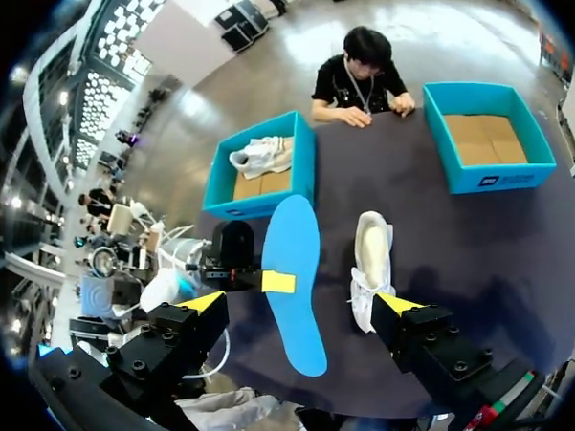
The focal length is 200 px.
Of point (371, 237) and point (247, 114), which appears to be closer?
point (371, 237)

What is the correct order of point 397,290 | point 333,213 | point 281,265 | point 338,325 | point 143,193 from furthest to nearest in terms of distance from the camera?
point 143,193
point 333,213
point 338,325
point 397,290
point 281,265

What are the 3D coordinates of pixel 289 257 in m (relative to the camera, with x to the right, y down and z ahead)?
(0.002, 0.053, 0.250)

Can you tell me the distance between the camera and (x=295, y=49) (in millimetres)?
2670

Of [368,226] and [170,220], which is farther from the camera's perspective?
[170,220]

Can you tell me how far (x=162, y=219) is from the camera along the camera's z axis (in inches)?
115.15

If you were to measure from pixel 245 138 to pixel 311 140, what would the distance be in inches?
9.90

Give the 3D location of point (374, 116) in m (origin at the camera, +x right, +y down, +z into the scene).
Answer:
(0.297, -0.352, 0.595)

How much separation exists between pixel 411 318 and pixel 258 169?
0.706 m

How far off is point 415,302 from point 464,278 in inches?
5.72

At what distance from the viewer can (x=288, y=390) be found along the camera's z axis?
46.1 centimetres

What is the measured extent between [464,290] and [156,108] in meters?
8.389

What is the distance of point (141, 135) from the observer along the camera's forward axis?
215.38 inches

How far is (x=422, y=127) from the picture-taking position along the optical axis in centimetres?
49.4

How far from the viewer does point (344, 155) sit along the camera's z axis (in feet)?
2.008

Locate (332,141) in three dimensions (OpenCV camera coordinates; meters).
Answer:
(0.152, -0.256, 0.652)

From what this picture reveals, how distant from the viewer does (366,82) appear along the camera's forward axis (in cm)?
72.8

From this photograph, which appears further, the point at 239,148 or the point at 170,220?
the point at 170,220

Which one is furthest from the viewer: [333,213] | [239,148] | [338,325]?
[239,148]

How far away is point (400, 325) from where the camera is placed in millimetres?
70

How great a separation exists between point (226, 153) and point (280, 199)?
0.407m

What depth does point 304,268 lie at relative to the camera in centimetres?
23.5

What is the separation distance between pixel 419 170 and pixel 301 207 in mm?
425
